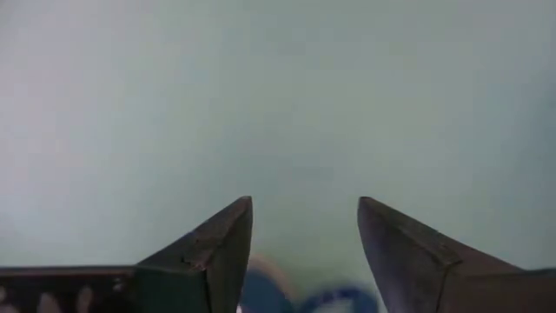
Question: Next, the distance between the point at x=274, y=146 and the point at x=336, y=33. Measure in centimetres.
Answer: ~11.3 cm

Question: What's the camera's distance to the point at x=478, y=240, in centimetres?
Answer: ~23.5 cm

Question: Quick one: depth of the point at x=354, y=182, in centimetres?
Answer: ~24.3 cm

